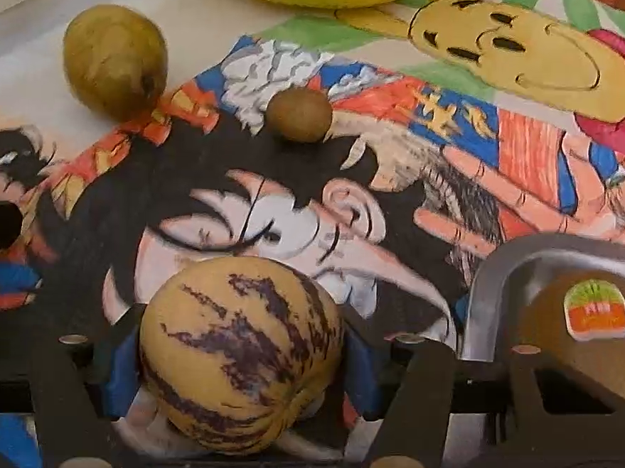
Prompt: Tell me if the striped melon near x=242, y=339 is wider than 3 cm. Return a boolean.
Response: True

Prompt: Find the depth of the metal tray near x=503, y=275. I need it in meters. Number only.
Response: 0.164

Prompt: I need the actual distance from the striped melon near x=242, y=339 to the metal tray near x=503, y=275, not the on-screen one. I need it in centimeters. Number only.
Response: 11.0

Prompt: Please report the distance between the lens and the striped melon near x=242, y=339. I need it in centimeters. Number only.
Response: 10.0

